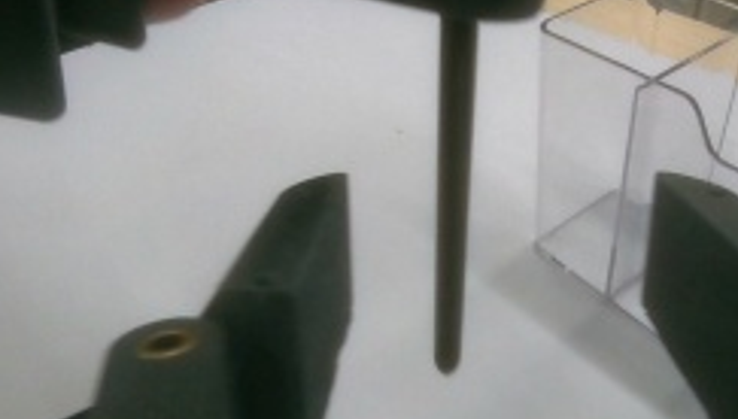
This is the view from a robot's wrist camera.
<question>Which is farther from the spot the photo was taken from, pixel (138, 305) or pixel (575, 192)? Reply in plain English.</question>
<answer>Probably pixel (138, 305).</answer>
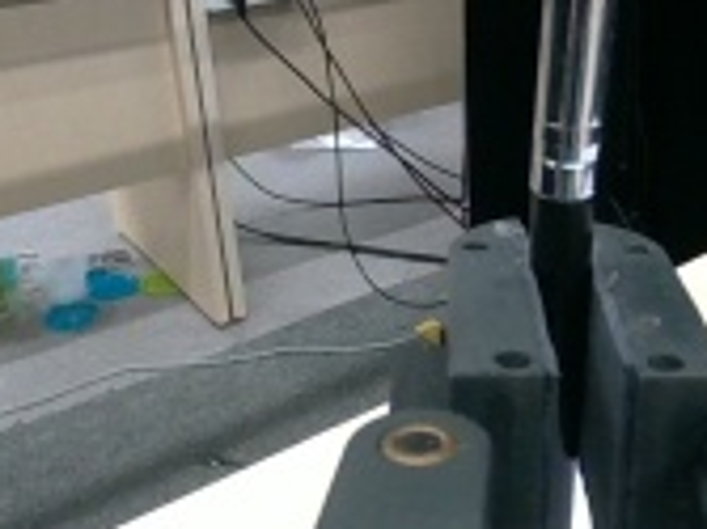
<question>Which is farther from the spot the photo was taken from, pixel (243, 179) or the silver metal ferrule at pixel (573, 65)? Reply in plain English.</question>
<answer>Probably pixel (243, 179).</answer>
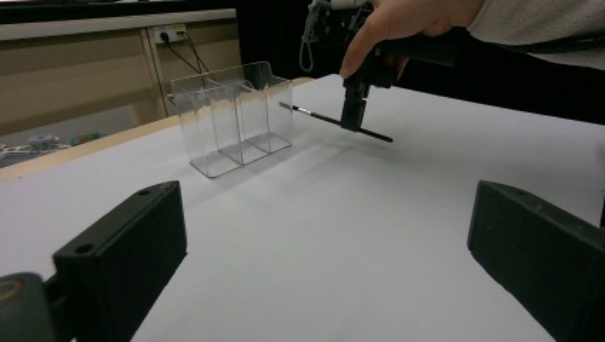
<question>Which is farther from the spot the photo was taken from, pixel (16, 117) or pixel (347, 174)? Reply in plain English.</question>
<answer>Probably pixel (16, 117).</answer>
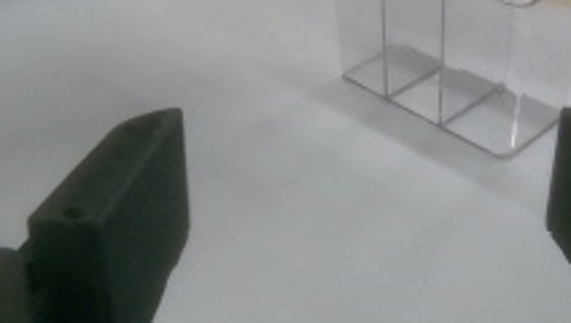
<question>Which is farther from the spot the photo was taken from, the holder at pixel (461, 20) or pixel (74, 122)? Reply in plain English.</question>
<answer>Probably pixel (74, 122).</answer>
